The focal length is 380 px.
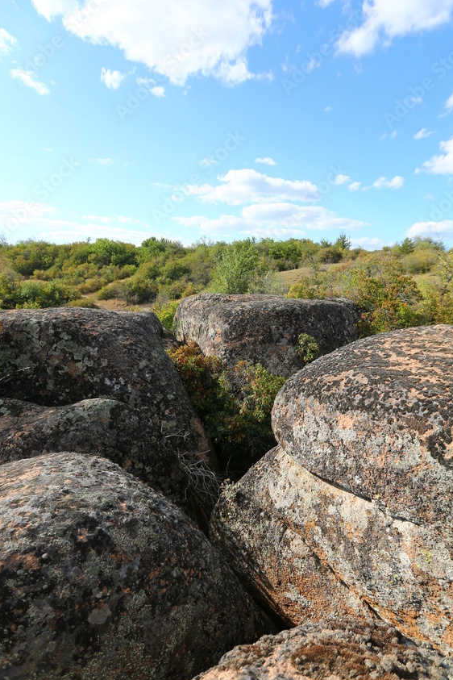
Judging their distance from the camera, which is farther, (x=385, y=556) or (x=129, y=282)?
(x=129, y=282)

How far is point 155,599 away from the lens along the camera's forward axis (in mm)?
2978

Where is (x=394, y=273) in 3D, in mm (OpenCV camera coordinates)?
(5520, -2193, 12352)

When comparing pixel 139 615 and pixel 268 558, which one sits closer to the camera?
pixel 139 615

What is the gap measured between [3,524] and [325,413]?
2.97m

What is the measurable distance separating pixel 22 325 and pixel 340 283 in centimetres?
1248

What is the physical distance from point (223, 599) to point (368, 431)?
6.92 feet

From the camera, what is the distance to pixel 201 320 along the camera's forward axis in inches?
359

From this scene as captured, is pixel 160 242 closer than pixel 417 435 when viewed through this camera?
No

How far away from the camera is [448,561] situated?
9.65ft

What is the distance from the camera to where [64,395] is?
5.81 metres

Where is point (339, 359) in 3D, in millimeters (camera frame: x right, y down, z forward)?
(1352, 231, 4501)

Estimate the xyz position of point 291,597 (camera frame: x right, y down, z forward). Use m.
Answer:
(0.73, 2.89, 4.24)

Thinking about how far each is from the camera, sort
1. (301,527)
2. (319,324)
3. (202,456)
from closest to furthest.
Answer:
(301,527), (202,456), (319,324)

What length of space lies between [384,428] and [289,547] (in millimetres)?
1955

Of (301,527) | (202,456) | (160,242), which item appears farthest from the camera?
(160,242)

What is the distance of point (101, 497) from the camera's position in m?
3.36

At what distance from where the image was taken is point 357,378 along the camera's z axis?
395 cm

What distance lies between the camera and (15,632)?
99.4 inches

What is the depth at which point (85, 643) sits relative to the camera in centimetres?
264

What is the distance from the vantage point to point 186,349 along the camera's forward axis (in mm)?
8342

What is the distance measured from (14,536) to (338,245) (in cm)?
3568

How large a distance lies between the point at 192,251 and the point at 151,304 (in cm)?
1528
